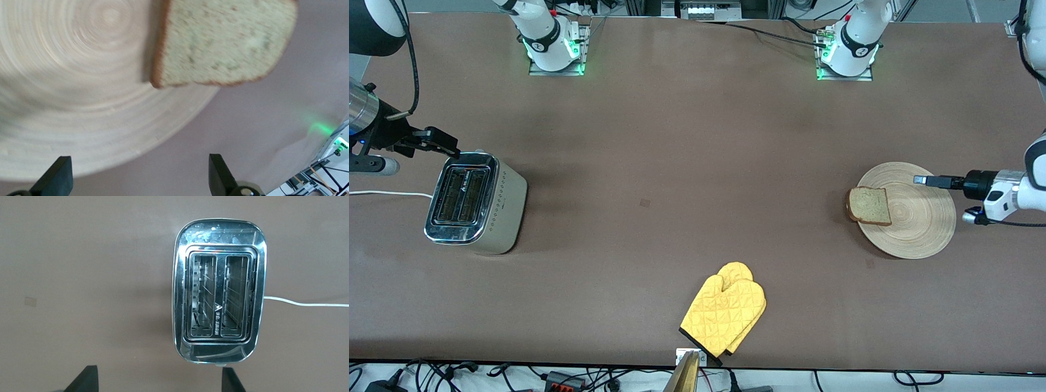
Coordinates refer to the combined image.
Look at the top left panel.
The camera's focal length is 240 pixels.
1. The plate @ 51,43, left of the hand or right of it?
left
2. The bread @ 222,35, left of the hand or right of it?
right
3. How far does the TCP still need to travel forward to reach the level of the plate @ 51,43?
roughly 1.4 inches
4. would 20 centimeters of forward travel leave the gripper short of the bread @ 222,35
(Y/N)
N
